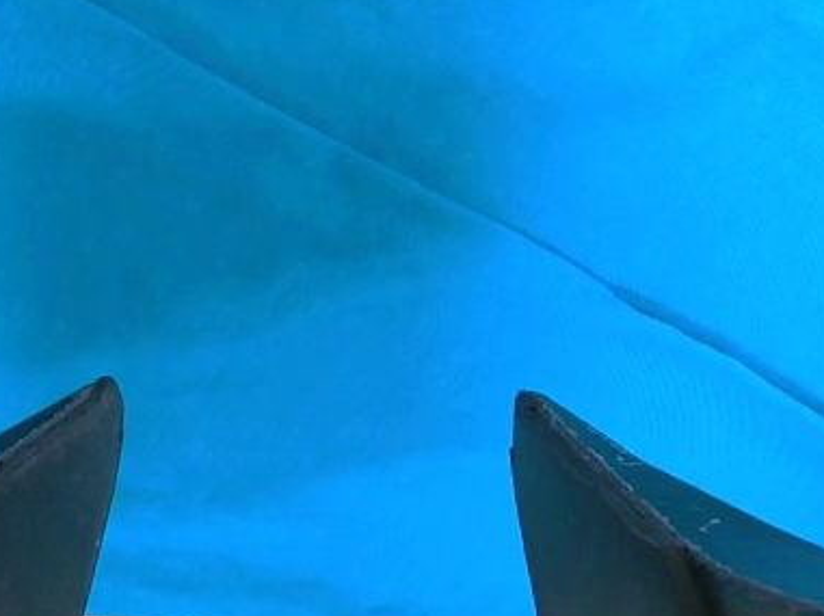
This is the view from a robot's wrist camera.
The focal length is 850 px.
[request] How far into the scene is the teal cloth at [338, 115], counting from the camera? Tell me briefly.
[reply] Depth: 0.179 metres.
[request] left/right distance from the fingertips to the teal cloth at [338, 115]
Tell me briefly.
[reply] 0.003 metres to the right, roughly.
